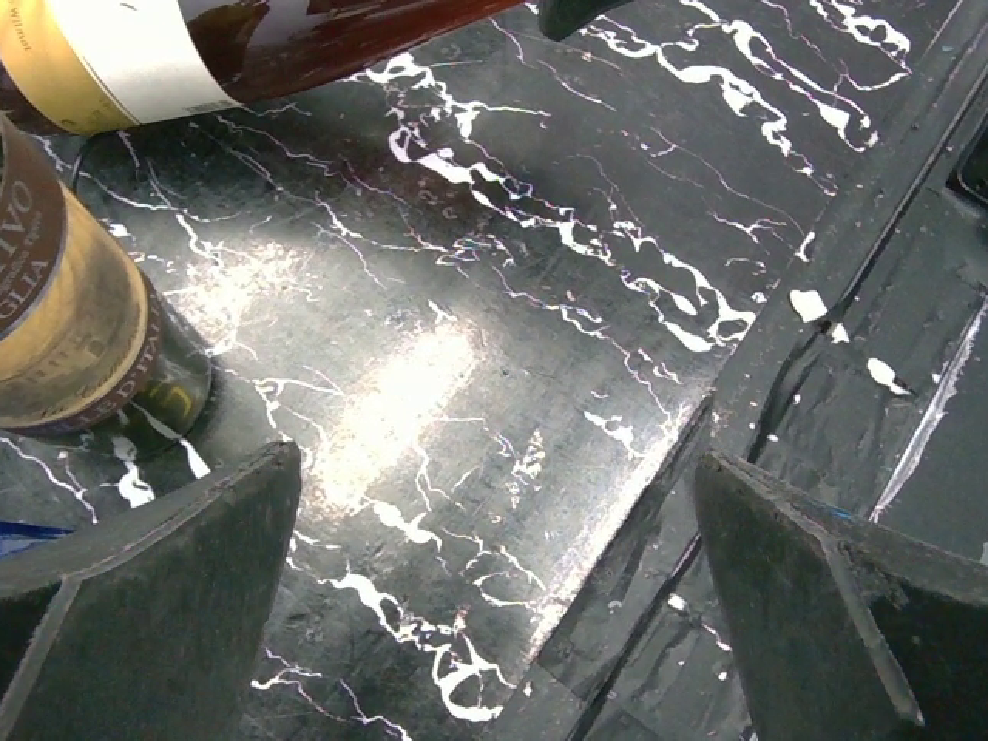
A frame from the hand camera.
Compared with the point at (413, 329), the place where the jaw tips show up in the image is lower.
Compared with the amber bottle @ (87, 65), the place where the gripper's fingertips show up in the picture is lower.
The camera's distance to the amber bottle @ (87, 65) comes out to 26.6 centimetres.
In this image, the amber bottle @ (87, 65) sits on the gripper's left.
